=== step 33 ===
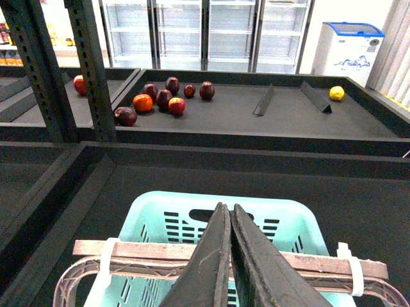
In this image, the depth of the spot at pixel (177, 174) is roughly 78.2 cm.
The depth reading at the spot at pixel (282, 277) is 6.2 cm.
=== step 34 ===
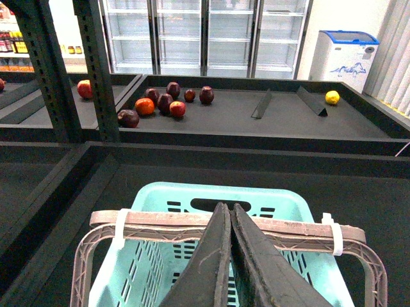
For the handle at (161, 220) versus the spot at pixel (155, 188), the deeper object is the spot at pixel (155, 188).
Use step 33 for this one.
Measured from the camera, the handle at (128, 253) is 21.0 cm away.
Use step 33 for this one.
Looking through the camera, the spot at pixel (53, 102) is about 74.0 cm away.
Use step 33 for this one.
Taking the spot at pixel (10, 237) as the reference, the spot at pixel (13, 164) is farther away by 31.6 cm.
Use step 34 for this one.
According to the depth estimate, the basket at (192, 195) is 45.1 cm from the camera.
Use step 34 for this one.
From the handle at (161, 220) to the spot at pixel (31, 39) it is 69.4 cm.
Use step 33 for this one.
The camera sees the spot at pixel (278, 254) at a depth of 7.1 cm.
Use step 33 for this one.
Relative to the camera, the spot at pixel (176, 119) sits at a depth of 113.9 cm.
